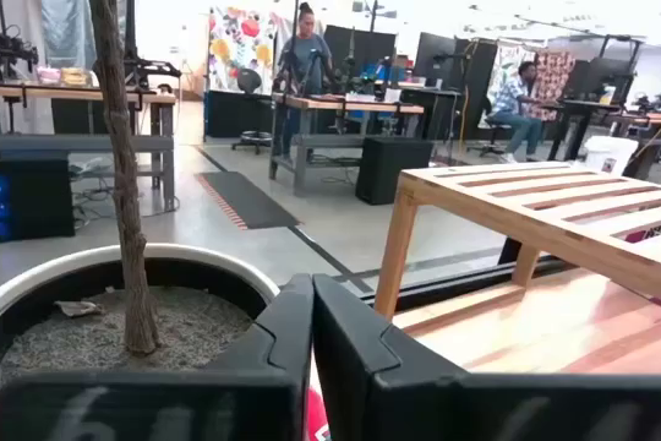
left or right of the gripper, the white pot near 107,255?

left

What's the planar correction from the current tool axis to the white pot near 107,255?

14.4 centimetres left, 7.2 centimetres down

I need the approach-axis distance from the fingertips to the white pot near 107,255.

18.2 centimetres

